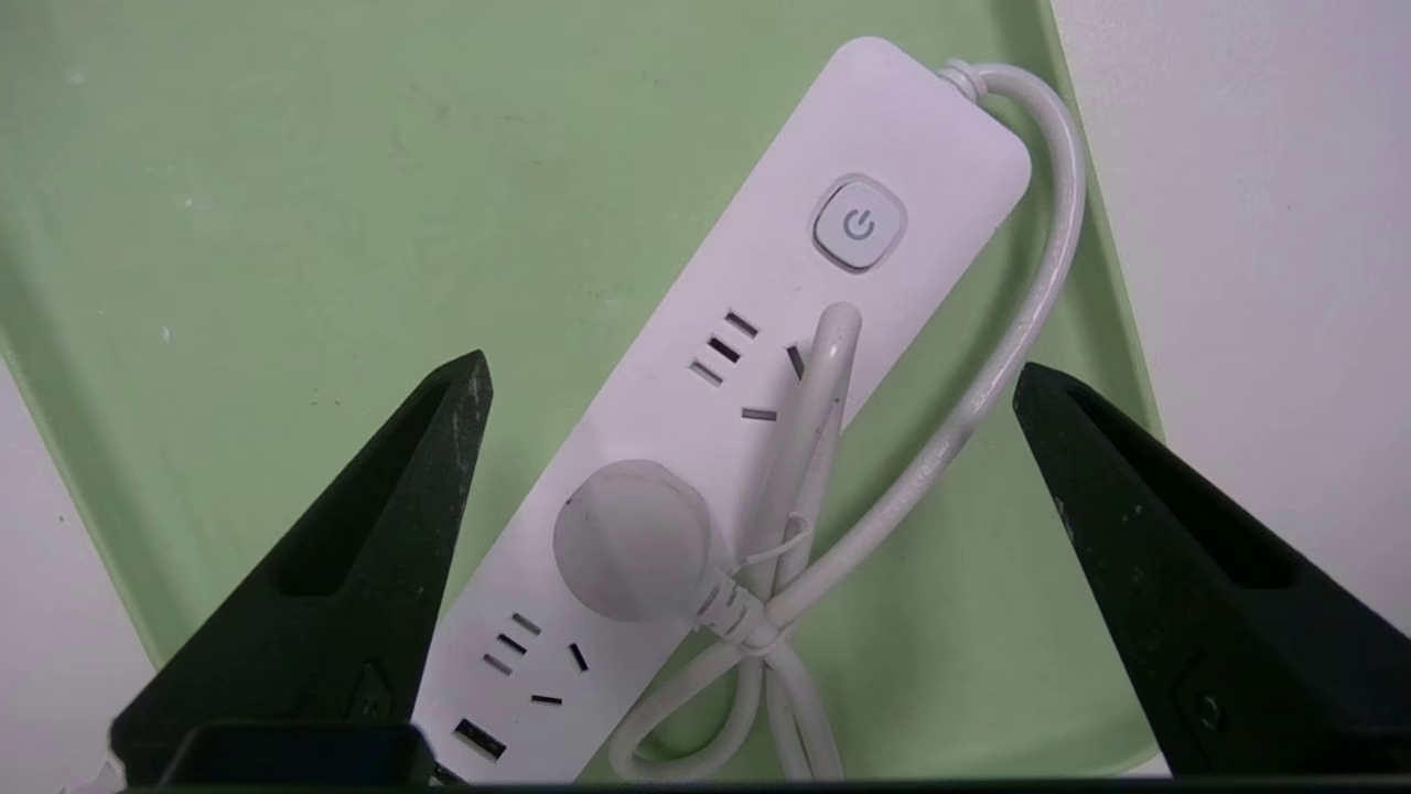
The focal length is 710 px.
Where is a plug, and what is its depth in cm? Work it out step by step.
Location: (631, 540)
Opposite edges: (582, 601), (711, 532)
Size in pixels = √((711 − 582)² + (601 − 532)²) = 146 px
Physical size ≈ 3.1 cm
Depth = focal length × physical size / size in pixels = 710 × 3.1 / 146 = 15.1 cm
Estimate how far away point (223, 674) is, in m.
0.065
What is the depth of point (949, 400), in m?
0.180
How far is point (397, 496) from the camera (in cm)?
8.6
